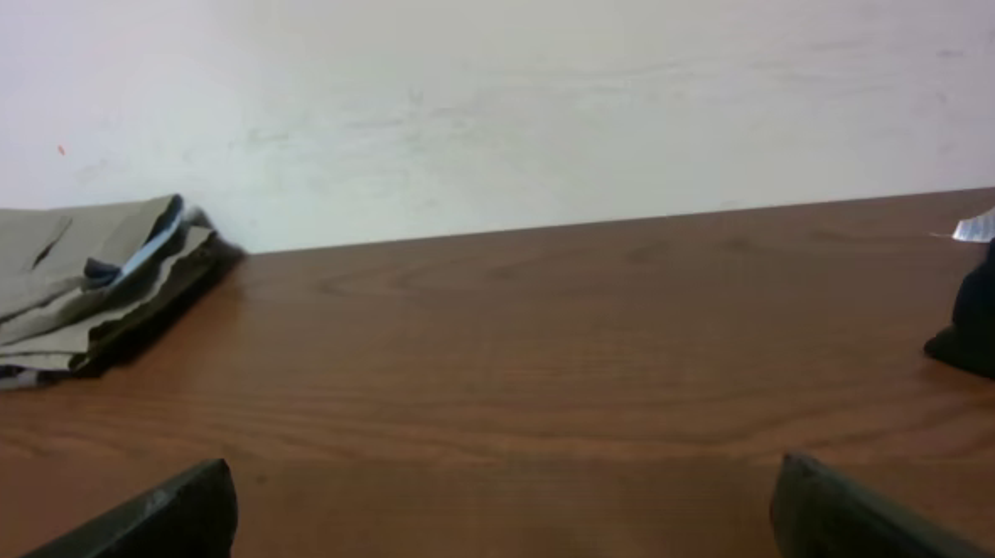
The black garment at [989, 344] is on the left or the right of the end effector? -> That's right.
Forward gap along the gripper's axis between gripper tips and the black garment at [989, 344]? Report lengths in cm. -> Around 21.7 cm forward.
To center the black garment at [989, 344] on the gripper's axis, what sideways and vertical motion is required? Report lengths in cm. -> It's 29.4 cm right and 8.8 cm down in the gripper's frame.
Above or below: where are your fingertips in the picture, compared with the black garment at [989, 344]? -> In the picture, the fingertips are below the black garment at [989, 344].
